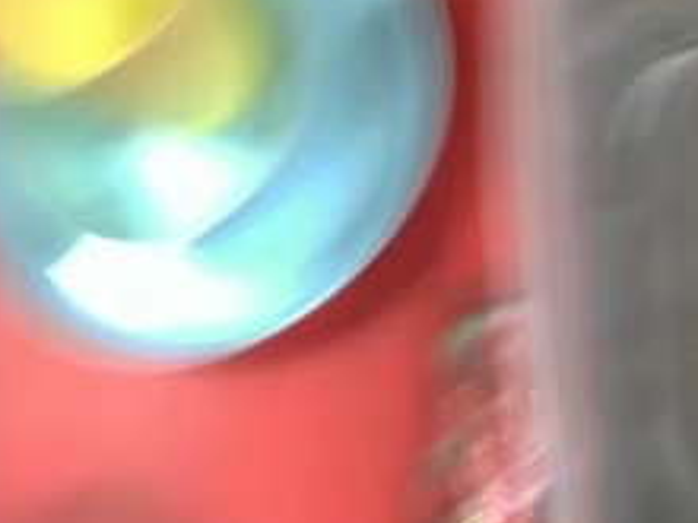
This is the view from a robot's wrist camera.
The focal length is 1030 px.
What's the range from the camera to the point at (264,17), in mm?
about 345mm

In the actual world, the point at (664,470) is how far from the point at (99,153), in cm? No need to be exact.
about 22cm

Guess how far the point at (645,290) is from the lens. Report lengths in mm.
about 324mm

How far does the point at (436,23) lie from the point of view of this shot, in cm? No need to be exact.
about 35cm

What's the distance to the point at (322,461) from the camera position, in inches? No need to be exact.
about 14in

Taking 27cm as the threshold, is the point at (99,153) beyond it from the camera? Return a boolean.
true

